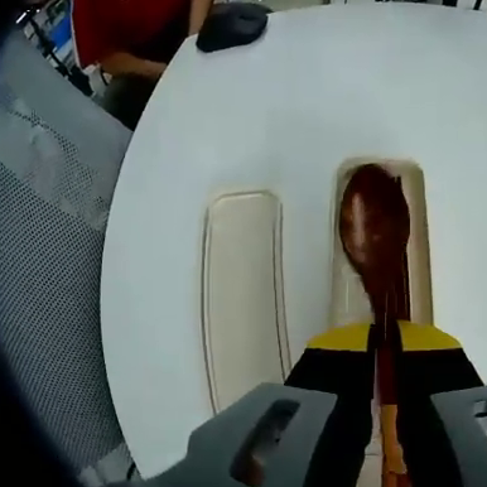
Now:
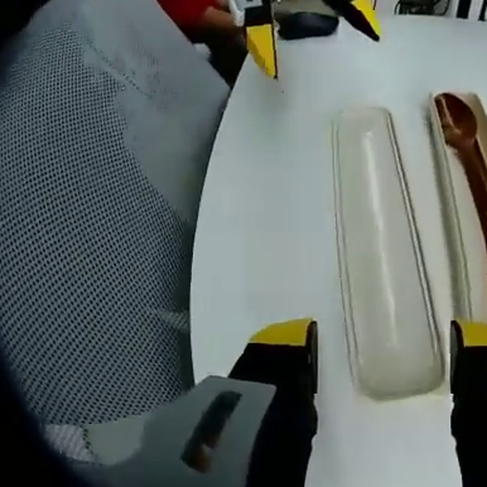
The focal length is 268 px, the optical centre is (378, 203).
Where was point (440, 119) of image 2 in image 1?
[348, 223]
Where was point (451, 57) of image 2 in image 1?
[408, 71]
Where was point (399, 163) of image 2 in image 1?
[278, 298]
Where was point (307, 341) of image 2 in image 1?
on the gripper
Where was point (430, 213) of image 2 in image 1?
hidden
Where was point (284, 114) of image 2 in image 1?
[163, 191]
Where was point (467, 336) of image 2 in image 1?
on the gripper
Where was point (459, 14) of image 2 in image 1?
out of view
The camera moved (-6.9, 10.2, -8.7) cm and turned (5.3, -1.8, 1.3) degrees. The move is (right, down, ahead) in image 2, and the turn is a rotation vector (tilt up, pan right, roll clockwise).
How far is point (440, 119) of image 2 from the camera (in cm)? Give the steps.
Match in image 1: (348, 223)
Lens distortion: too large to triangulate
Estimated depth ≈ 23.2 cm
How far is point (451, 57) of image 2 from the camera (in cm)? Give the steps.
Match in image 1: (408, 71)
Lens distortion: too large to triangulate
Estimated depth ≈ 32.7 cm
